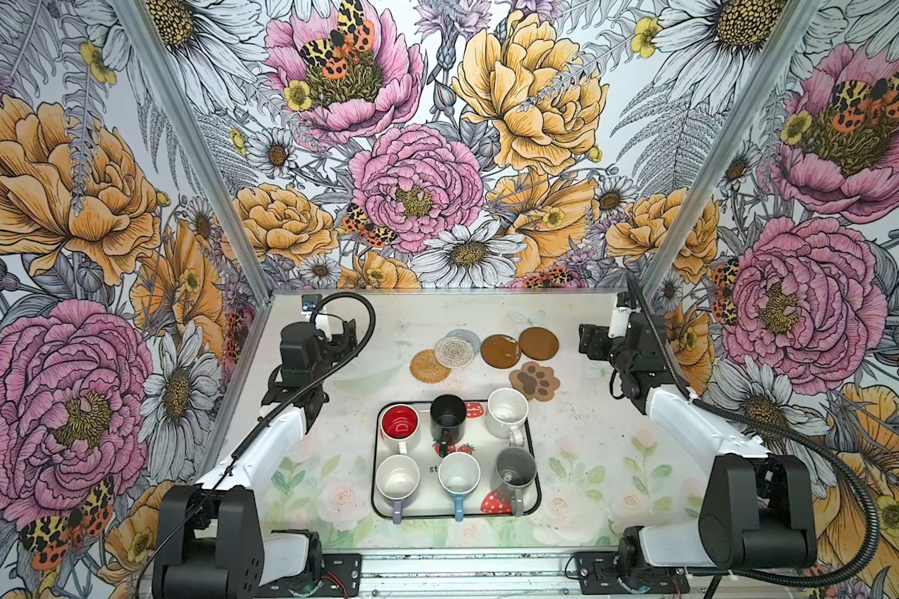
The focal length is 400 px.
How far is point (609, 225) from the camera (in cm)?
111.6
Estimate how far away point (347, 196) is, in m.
1.043
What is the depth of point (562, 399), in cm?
100.0
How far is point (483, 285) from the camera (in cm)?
128.7
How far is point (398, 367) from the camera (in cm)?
106.6
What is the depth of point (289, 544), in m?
0.633
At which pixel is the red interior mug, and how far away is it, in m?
(400, 422), 0.932 m
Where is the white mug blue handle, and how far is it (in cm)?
(459, 475), 85.8 cm
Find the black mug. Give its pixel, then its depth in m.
(448, 412), 0.921 m
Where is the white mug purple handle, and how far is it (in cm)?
(398, 476), 86.0 cm
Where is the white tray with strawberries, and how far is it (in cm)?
(410, 475), 85.4 cm
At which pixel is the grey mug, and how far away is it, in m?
(516, 467), 0.852 m
